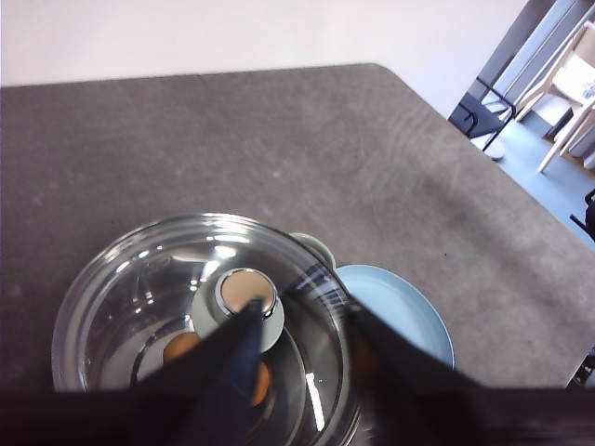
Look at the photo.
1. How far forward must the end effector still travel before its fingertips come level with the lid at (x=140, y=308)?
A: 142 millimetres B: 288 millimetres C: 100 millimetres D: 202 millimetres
D: 202 millimetres
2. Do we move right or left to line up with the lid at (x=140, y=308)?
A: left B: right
A: left
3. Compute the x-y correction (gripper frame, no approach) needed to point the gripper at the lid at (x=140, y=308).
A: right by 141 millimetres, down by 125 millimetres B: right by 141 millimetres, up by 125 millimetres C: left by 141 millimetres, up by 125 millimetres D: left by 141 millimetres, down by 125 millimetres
D: left by 141 millimetres, down by 125 millimetres
